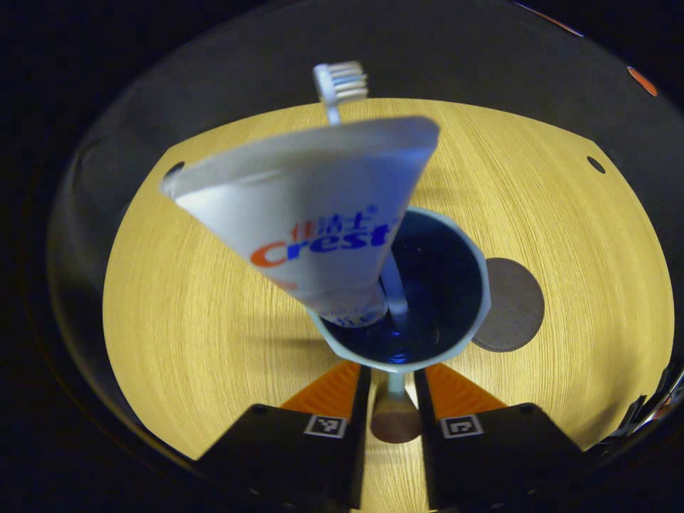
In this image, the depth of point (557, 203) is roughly 233 millimeters.
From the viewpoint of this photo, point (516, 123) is 313 millimeters away.
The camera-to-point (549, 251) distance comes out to 201 millimeters.
